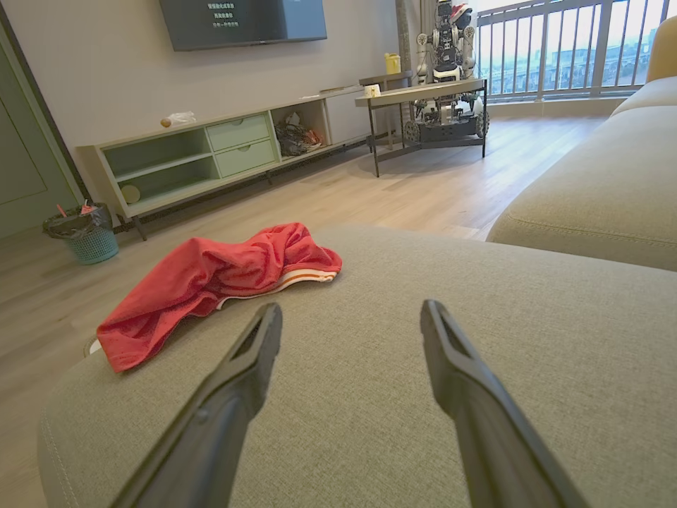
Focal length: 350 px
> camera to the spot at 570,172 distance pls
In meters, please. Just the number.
0.68
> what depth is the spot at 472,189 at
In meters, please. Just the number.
1.78
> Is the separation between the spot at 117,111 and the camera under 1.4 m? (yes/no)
no
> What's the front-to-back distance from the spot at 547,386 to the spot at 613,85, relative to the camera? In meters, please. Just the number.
2.85
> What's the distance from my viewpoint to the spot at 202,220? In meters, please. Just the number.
2.07
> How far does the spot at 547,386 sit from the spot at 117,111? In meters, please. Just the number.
2.43
